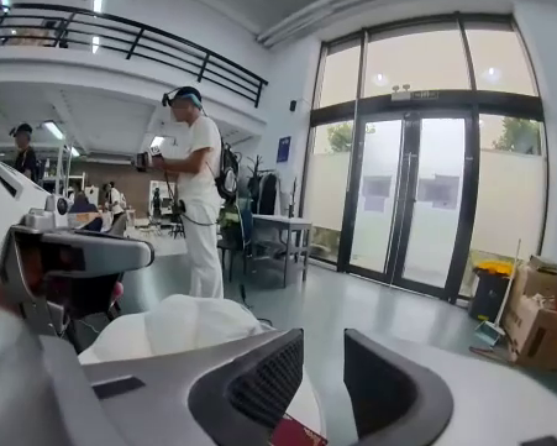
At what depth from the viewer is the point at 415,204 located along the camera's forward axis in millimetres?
1963

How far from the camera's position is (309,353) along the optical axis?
1064 mm

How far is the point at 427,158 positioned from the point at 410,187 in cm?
44.1

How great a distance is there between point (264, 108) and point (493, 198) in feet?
13.989

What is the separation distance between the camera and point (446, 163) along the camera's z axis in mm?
1662

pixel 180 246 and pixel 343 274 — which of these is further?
pixel 180 246

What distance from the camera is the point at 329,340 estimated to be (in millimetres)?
1187

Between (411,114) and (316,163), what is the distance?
1717 millimetres

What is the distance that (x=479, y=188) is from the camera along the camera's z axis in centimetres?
137.4

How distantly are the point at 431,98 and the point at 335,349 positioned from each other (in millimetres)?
3084

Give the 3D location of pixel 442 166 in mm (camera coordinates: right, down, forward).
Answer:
(1963, -764, 1697)

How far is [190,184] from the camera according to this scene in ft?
4.100

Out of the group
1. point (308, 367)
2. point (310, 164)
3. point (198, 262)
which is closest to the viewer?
point (308, 367)

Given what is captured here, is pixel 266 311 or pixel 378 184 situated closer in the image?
pixel 266 311

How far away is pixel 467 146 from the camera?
1.444 meters

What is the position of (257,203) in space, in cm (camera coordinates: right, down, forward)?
(-36.7, -34.3, 330.1)

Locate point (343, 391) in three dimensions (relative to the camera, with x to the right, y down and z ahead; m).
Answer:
(0.307, 0.914, 0.738)

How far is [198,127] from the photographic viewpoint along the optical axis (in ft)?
3.955

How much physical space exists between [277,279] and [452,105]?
128.04 inches

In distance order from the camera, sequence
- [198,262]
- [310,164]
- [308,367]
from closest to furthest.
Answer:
1. [308,367]
2. [198,262]
3. [310,164]

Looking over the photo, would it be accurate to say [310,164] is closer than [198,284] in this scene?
No

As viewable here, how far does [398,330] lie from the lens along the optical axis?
1207 millimetres

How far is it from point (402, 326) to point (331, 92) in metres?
3.762
